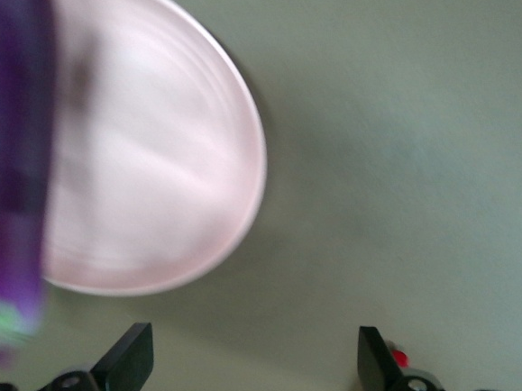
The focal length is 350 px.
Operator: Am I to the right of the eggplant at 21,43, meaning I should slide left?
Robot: yes
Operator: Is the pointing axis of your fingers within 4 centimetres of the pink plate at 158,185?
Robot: no
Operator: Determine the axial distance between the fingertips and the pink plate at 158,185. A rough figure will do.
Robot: 8 centimetres
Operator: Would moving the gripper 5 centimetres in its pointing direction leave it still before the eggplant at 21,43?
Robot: no
